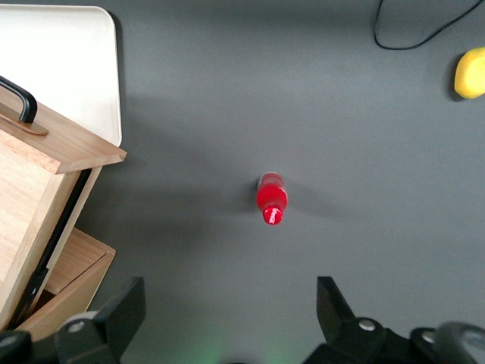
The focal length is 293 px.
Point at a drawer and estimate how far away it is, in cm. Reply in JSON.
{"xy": [31, 189], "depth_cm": 39.8}
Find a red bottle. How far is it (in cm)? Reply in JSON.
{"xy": [271, 199], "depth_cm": 44.1}
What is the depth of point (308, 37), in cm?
52.6
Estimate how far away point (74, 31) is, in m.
0.545
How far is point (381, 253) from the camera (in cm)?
61.3
